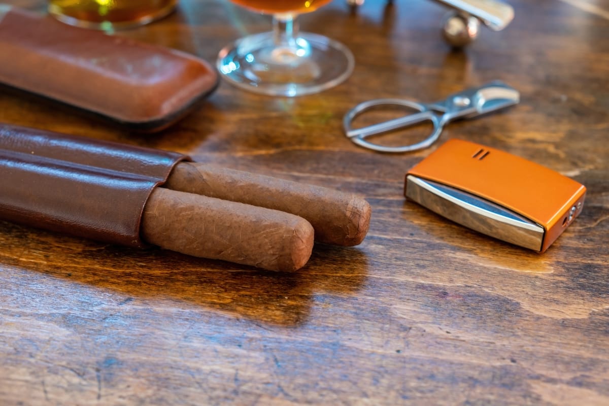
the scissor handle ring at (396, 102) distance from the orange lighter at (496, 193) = 91 millimeters
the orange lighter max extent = 63 millimeters
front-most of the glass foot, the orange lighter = the orange lighter
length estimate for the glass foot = 64 millimeters
